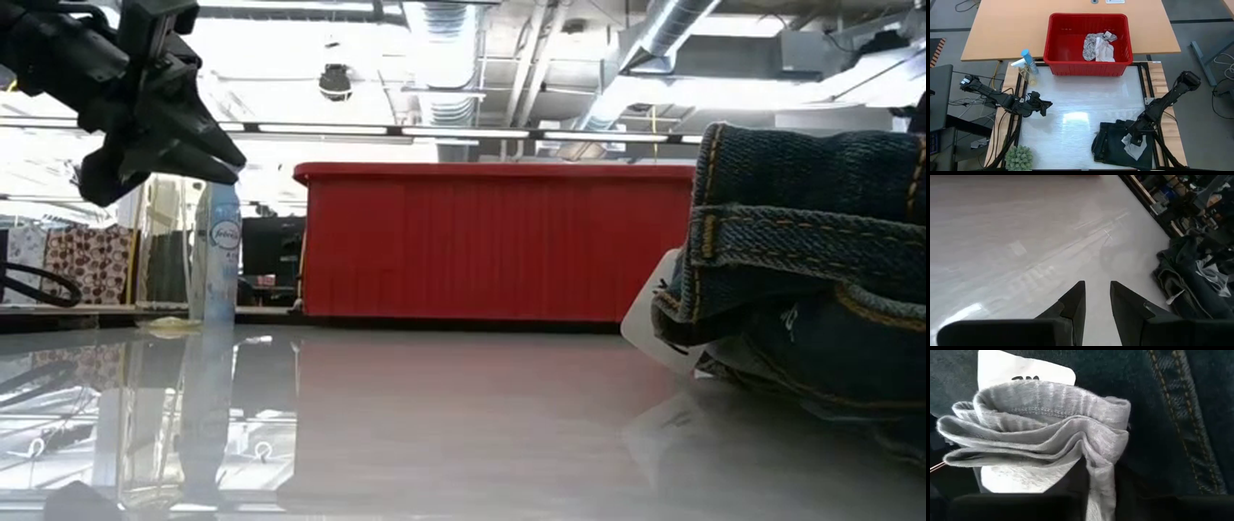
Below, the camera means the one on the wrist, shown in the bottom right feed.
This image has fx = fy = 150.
Measured at the fingertips, my distance to the grey cloth at pixel (1039, 421) is 2.0 inches.
For the fingertips to be even with the white tag at pixel (1025, 371), the arm must advance 1.4 inches.
With respect to the fingers, the white tag at pixel (1025, 371) is located on the left.
